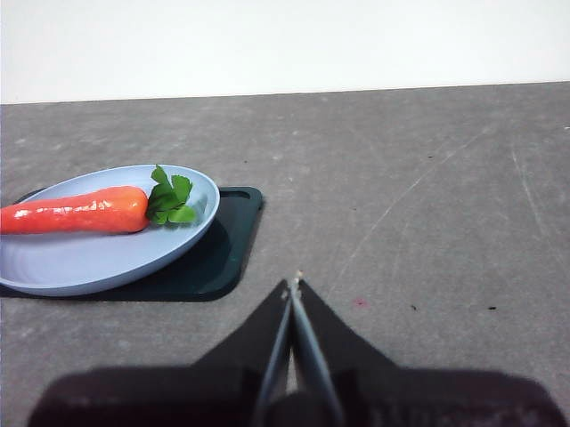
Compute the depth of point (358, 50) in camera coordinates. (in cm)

69.8

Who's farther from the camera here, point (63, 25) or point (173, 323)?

point (63, 25)

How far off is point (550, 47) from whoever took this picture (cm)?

66.2

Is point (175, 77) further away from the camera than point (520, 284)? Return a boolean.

true

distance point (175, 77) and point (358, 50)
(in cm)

34.1

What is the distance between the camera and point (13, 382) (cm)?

25.5

